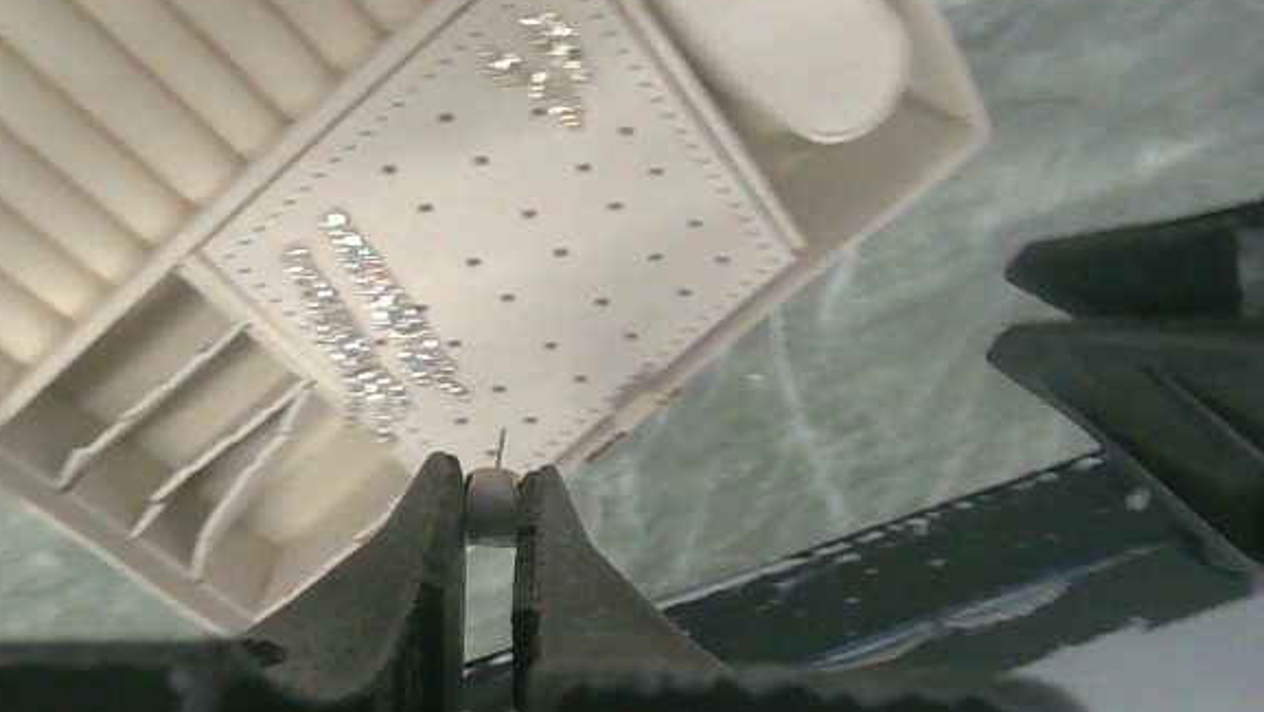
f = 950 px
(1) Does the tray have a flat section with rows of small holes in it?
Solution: Yes, it does.
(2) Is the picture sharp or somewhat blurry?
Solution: Somewhat soft and blurry.
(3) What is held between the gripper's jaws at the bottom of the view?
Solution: A small pale round stud with a thin pin.
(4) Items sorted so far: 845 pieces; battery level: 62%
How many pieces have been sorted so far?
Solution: 845 pieces
(5) Depth-wise, which is further back, the perforated panel near (581, 246) or the small pale round stud near (491, 498)?
Solution: The perforated panel lies farther out.
(6) is the perforated panel near (581, 246) thinner than 270 millimeters across
Solution: yes
